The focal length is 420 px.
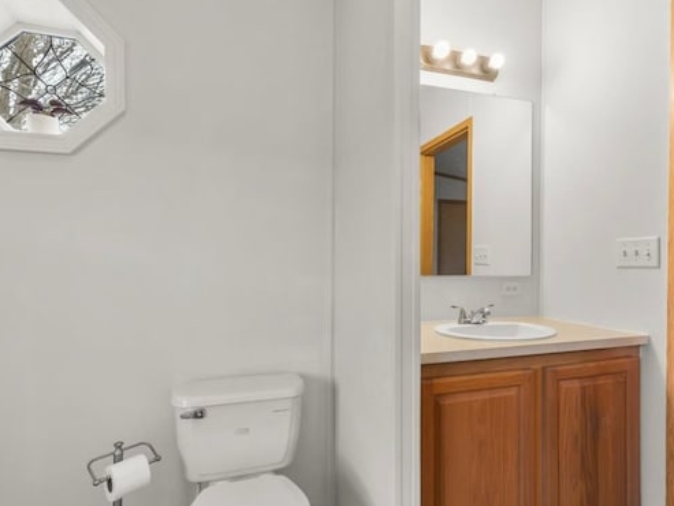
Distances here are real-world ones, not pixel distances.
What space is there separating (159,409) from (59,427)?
325mm

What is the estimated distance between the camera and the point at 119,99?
157 centimetres

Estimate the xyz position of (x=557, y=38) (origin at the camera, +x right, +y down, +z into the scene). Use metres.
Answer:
(1.11, -1.07, 2.10)

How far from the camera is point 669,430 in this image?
1476 millimetres

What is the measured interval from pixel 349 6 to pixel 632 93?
3.92 feet

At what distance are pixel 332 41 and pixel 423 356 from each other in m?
1.36

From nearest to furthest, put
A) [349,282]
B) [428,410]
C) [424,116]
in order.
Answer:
1. [428,410]
2. [349,282]
3. [424,116]

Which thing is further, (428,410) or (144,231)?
(144,231)

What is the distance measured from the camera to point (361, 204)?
1460 mm

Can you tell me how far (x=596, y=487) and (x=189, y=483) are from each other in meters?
1.55

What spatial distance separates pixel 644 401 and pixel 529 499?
2.03 ft

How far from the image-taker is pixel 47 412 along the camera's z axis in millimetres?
1512

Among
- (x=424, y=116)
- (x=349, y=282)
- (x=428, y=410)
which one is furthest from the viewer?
(x=424, y=116)

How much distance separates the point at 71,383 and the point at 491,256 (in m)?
1.87

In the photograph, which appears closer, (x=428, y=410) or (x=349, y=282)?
(x=428, y=410)

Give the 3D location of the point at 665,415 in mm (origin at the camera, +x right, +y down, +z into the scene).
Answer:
(1220, 603, 1502)

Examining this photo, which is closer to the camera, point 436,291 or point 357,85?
point 357,85

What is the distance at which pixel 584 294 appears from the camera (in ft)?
6.26

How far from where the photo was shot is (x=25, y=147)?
1.50m

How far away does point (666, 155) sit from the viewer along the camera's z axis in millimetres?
1540

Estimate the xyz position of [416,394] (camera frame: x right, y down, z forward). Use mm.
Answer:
(229, 407, 1191)

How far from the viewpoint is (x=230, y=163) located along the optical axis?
5.54ft

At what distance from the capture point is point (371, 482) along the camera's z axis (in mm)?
1370
